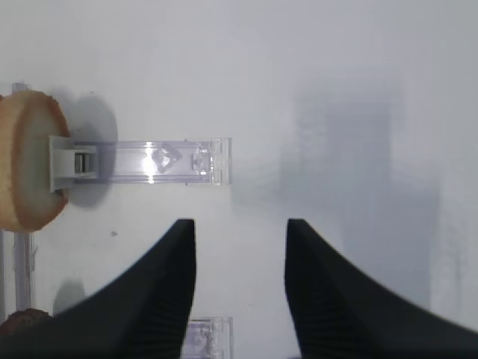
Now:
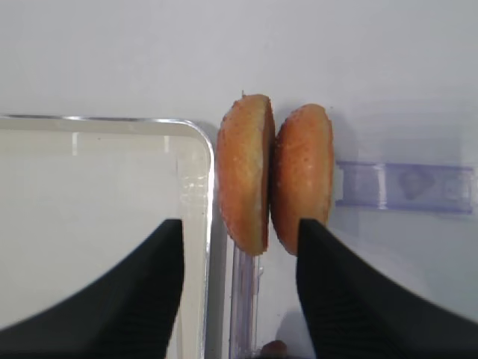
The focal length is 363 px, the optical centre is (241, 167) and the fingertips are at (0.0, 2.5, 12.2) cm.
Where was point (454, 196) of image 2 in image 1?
[200, 168]
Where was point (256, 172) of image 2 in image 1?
out of view
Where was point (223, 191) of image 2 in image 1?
out of view
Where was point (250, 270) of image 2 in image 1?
[25, 249]
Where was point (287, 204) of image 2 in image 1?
out of view
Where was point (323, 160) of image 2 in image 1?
[4, 141]
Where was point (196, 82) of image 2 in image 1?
out of view
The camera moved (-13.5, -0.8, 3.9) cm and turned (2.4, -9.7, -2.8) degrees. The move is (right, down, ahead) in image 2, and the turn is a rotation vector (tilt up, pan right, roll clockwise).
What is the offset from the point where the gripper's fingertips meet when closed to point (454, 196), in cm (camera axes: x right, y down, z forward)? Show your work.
Match in image 1: (200, 168)
Lens distortion: small
Corrected for the turn = (200, 168) rotated by (-2.4, 9.7, 2.8) degrees = (261, 183)
Disparity in x = 261 − 454 = -193 px
Pixels from centre = 261 − 241 = 20 px
Depth = (focal length × move right − pixels from centre × move ahead) / disparity = (363 × (-13.5) − 20 × 3.9) / (-193) = (-4900.5 − 78) / (-193) = -4978.5 / (-193) = 25.8 cm
Right of the camera ≈ 15.0 cm
Down from the camera ≈ 2.0 cm
Offset = (right, down, depth) − fingertips = (15.0, 2.0, 25.8) − (0.0, 2.5, 12.2) = (15.0, -0.5, 13.6) cm
Between the fingers? no
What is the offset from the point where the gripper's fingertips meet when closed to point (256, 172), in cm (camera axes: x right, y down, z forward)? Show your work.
Match in image 1: out of view, so can't triangulate
Depth ≈ 17.1 cm
Right of the camera = (x − centre x) × depth / focal length = (256 − 241) × 17.1 / 363 = 0.7 cm
Down from the camera = (y − centre y) × depth / focal length = (172 − 167) × 17.1 / 363 = 0.2 cm
Offset = (right, down, depth) − fingertips = (0.7, 0.2, 17.1) − (0.0, 2.5, 12.2) = (0.7, -2.3, 4.9) cm
Between the fingers? no
